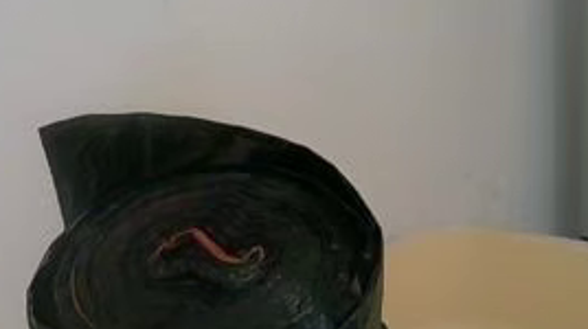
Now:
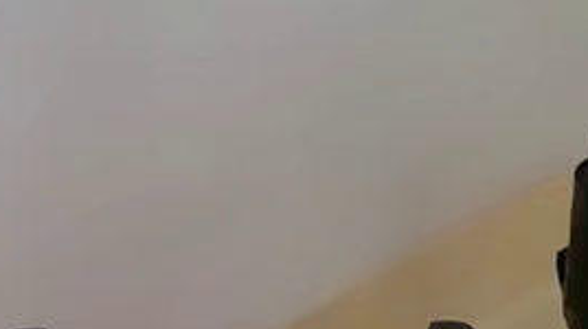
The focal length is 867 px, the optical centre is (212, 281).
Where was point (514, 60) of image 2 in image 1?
hidden
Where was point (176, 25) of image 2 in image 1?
out of view
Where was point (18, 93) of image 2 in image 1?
out of view
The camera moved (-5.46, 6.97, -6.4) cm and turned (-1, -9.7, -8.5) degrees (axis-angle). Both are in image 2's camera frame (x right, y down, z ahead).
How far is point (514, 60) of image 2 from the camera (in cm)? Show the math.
In image 1: hidden, so can't triangulate
Depth: about 50.8 cm
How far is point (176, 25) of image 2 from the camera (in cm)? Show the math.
In image 1: out of view, so can't triangulate
Depth: about 36.6 cm
